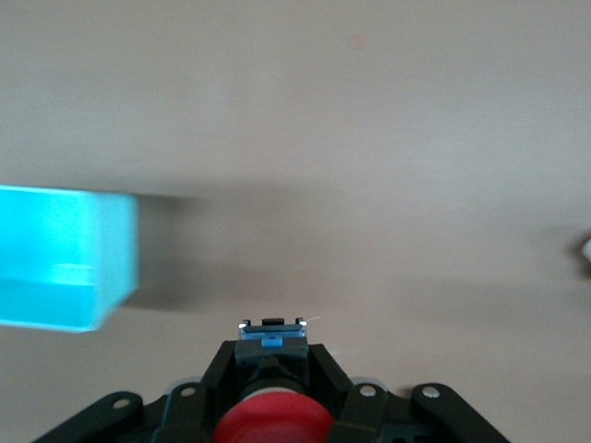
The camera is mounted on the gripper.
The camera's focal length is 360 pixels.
Camera distance of the red button near (272, 421)?
1. 7.2 inches
2. 3.9 inches
2.
Could you work out the distance between the surface at (303, 262) and the red button near (272, 421)?
1. 4.2 inches
2. 9.0 inches
2.
Let me know the depth of the surface at (522, 107).
1. 11.6 inches
2. 17.7 inches
3. 7.7 inches
1.
Report the depth value at the surface at (46, 88).
1. 6.7 inches
2. 12.4 inches
3. 23.2 inches
2.
How far apart are the surface at (391, 190) and the surface at (359, 229) in real space, point to point?
1. 1.7 inches
2. 5.1 inches
3. 3.0 inches
1.
